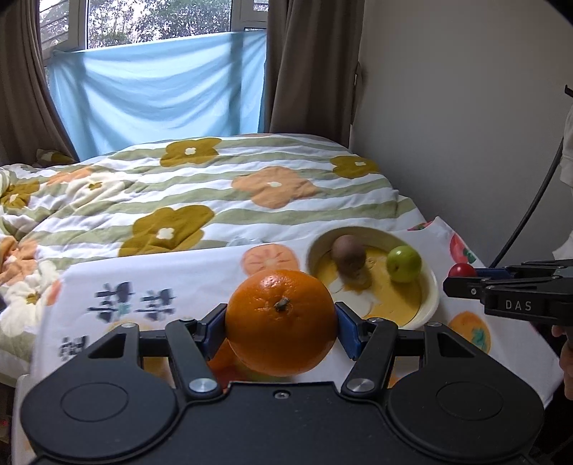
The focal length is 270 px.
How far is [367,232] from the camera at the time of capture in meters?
0.42

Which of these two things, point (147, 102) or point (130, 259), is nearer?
point (130, 259)

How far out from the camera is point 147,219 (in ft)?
2.47

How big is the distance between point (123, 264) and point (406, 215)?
2.657ft

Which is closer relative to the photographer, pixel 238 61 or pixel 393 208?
pixel 393 208

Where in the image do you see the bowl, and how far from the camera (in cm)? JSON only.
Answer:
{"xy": [428, 297], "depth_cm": 33.7}

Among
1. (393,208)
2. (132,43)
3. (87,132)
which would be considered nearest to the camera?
(393,208)

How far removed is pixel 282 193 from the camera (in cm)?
89.5

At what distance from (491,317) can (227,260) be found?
43.0 cm

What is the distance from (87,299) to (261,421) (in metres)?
0.38

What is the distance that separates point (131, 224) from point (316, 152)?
2.782 ft

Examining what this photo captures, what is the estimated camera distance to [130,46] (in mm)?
964

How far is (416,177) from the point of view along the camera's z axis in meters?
1.05

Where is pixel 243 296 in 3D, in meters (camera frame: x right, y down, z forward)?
(-0.019, 0.023, 0.128)

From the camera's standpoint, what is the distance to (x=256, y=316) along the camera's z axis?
0.391 ft

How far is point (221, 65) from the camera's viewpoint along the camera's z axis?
1233mm

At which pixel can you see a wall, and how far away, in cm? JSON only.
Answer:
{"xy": [465, 125], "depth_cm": 72.7}

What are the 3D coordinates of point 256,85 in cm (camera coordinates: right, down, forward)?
(-15.7, -97.1, 137.5)

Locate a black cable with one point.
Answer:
[529, 214]

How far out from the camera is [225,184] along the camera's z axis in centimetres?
90.8
